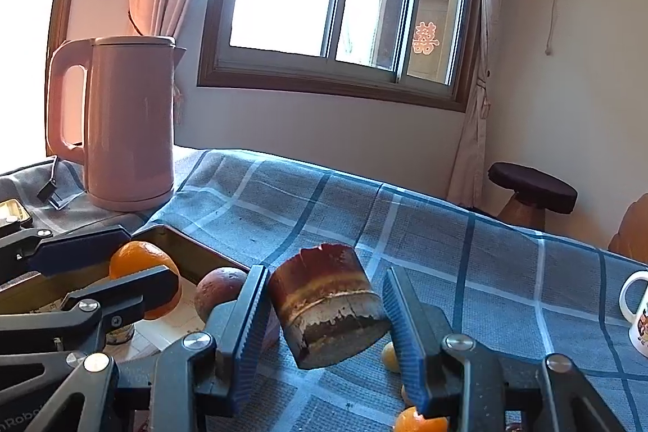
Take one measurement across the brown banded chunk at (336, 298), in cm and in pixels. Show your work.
Real size ≈ 3.0 cm
Edges: (279, 323), (370, 284)
Size in the image = √((370 - 279)² + (323 - 284)²) = 99 px
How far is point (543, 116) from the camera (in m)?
2.058
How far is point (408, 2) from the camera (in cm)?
168.8
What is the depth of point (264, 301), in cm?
10.7
